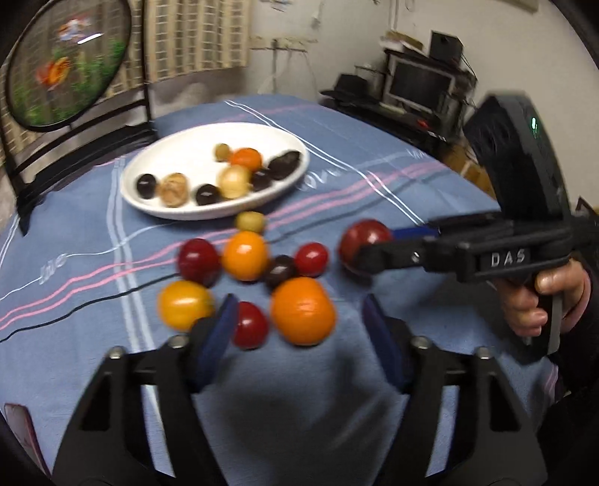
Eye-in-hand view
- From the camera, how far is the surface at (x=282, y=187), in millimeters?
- 226 millimeters, roughly.
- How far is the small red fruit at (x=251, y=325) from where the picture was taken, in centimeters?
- That's 13.5 centimeters.
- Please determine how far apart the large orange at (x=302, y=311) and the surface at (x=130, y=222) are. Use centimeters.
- ~22.0 centimeters
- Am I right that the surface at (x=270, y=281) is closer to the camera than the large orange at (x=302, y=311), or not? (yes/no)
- no
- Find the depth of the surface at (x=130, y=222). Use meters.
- About 0.212 meters from the camera.
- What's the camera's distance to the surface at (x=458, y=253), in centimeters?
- 9.0 centimeters from the camera.
